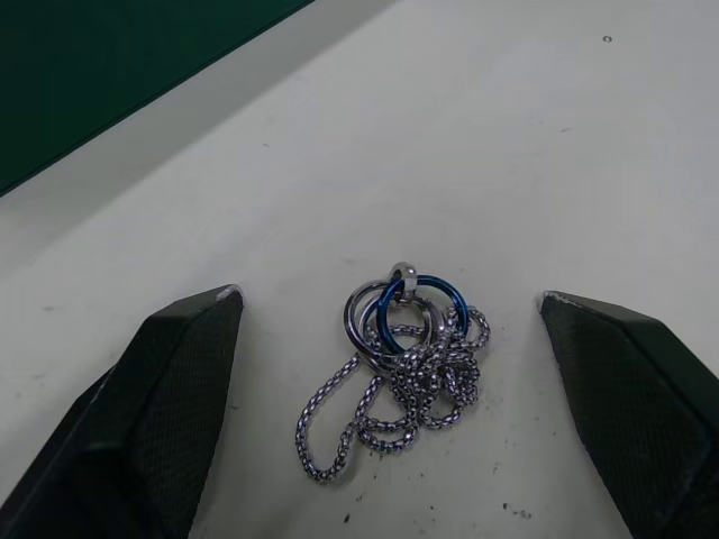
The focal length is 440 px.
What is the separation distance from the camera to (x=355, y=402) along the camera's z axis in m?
0.093

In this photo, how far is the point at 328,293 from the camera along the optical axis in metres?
0.105

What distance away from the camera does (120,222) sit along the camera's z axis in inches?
4.44

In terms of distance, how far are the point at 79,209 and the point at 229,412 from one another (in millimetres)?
69

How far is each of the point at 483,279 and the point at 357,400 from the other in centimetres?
4.3

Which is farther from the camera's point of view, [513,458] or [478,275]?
[478,275]

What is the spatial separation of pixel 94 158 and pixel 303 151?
0.059 metres

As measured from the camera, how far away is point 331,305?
0.104 m

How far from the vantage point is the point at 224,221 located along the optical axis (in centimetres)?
11.4

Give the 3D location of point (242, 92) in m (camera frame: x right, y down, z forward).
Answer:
(-0.037, -0.056, 0.139)

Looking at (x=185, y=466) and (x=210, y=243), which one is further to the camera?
(x=210, y=243)

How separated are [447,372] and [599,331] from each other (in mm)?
30

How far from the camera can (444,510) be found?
0.083m

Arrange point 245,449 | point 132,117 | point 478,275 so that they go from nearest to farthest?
point 245,449 < point 478,275 < point 132,117

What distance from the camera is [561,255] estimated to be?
11.2 cm

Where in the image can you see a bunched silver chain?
[403,371]

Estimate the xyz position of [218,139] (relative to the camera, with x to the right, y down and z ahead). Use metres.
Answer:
(-0.041, -0.038, 0.129)

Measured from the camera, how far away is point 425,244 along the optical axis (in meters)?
0.113
